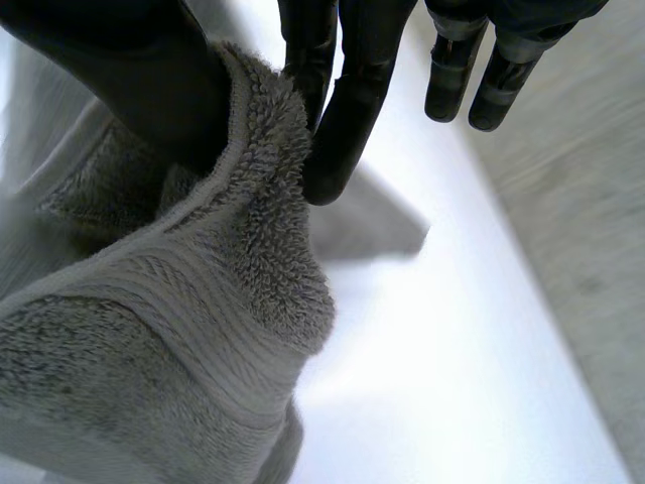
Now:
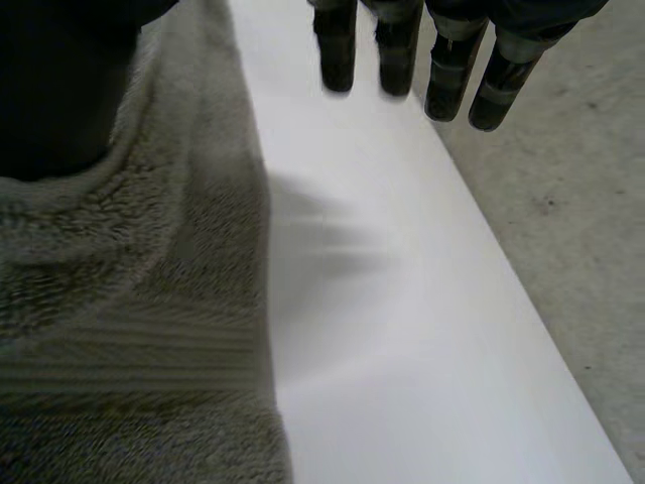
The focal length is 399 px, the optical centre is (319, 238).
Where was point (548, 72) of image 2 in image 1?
[598, 177]
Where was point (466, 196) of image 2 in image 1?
[521, 270]
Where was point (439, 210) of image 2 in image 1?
[501, 290]
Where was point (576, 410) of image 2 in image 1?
[607, 458]
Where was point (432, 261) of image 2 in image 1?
[495, 338]
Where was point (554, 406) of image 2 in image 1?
[587, 454]
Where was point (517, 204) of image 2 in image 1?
[565, 281]
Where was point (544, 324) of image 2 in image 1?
[583, 382]
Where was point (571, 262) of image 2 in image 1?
[609, 335]
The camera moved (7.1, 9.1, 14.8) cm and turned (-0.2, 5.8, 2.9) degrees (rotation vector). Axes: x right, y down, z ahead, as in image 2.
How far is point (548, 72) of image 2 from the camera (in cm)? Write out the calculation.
Same point in image 1: (598, 177)
Lens distortion: small
Without the rotation = (598, 177) rotated by (0.2, -5.8, -2.9) degrees = (539, 167)
Parallax in y = 167 - 72 = 95 px
Pixels from centre = 167 - 238 = -71 px
Depth = (focal length * move down - pixels from centre * move ahead) / parallax = (399 * 9.1 - (-71) * 14.8) / 95 = (3630.9 - (-1050.8)) / 95 = 4681.7 / 95 = 49.3 cm
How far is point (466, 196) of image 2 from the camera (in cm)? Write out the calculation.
Same point in image 1: (521, 270)
Lens distortion: small
Without the rotation = (521, 270) rotated by (0.2, -5.8, -2.9) degrees = (474, 258)
Parallax in y = 258 - 196 = 62 px
Pixels from centre = 258 - 238 = 20 px
Depth = (focal length * move down - pixels from centre * move ahead) / parallax = (399 * 9.1 - 20 * 14.8) / 62 = (3630.9 - 296) / 62 = 3334.9 / 62 = 53.8 cm
